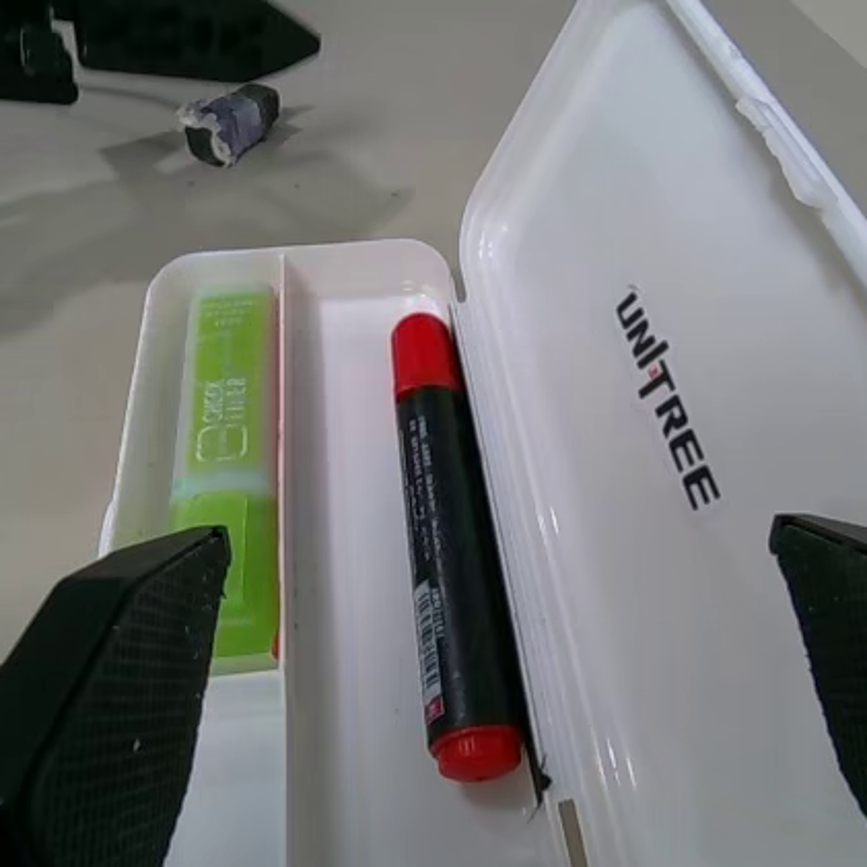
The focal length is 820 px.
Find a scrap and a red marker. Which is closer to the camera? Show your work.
Scrap: pixel (227, 124), depth ≈ 29.5 cm
Red marker: pixel (449, 559), depth ≈ 17.4 cm
Comparison: 17.4 < 29.5
Closer: red marker
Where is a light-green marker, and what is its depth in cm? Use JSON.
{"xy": [227, 456], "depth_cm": 19.3}
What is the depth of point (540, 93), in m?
0.208
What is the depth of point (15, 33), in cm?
22.9
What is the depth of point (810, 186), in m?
0.115
